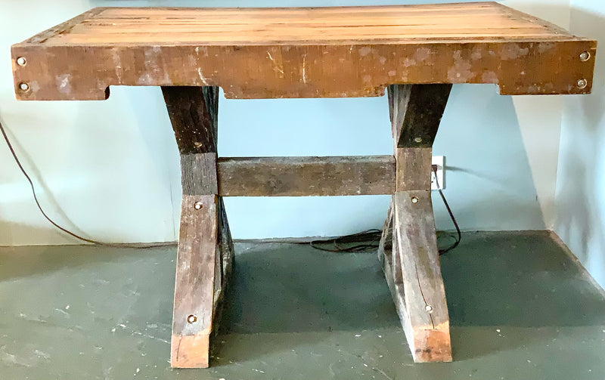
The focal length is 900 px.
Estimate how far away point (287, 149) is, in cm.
266.2
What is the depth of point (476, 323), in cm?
228.1
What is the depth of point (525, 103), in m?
2.636
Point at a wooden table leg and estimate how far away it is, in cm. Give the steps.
Location: (198, 225)
Opposite edges: (198, 87), (198, 366)
Apparent size = 366 - 87 = 279 px
Physical size ≈ 68.0 cm
Distance from the camera = focal length · physical size / apparent size = 900 · 68.0 / 279 = 219.4 cm
